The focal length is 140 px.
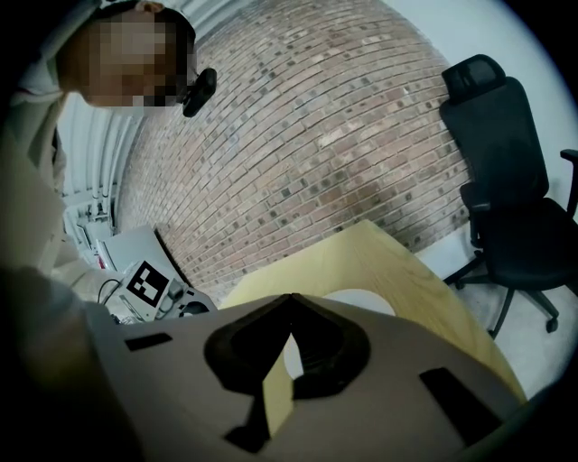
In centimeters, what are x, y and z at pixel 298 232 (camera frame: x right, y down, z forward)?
(4.0, 3.7, 72.5)

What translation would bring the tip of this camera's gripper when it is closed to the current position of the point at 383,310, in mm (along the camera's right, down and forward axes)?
(121, 53, 25)

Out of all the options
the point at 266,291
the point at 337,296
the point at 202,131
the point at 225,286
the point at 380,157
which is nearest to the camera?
the point at 337,296

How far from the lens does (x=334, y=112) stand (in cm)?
49.8

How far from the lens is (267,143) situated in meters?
0.61

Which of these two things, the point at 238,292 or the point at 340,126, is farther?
the point at 340,126

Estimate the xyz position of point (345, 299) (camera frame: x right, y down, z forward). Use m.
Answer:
(0.085, 0.116, 0.189)

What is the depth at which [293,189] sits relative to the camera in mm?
659

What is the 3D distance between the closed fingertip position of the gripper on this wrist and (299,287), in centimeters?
22.6

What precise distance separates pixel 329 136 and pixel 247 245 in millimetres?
756

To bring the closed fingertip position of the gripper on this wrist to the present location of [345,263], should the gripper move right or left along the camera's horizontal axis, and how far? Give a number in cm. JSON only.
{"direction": "right", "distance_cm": 13.2}

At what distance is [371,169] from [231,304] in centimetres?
79.3

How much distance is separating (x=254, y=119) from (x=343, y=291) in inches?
31.99

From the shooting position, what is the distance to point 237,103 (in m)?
0.57

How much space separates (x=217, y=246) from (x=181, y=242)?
0.44 m

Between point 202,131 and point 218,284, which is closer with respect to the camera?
point 202,131

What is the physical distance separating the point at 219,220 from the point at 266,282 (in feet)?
1.97

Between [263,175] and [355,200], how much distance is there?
18.82 inches

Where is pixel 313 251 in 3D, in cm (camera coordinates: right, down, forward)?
(8.0, 9.1, 46.5)

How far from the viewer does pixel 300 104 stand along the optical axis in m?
0.52

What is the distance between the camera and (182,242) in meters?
1.00

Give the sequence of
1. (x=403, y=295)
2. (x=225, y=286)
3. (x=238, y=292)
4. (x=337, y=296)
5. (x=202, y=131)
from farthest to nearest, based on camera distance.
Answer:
1. (x=225, y=286)
2. (x=202, y=131)
3. (x=238, y=292)
4. (x=337, y=296)
5. (x=403, y=295)

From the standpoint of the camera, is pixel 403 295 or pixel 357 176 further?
pixel 357 176

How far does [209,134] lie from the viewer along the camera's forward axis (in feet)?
2.16

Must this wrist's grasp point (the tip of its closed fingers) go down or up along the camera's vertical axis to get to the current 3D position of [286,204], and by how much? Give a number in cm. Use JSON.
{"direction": "up", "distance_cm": 16.2}

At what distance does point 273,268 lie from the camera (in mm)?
528

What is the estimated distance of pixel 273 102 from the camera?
21.15 inches
